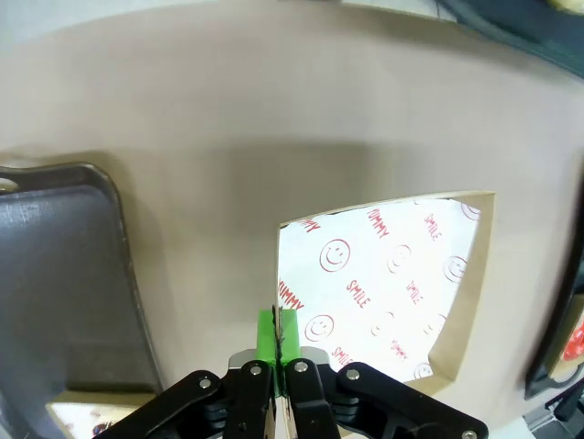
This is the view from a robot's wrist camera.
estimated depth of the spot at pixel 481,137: 270 millimeters
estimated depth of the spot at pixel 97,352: 257 millimeters
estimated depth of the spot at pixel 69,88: 195 millimeters
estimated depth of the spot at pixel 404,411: 76 millimeters
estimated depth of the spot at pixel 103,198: 221 millimeters
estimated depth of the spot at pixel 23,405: 263 millimeters
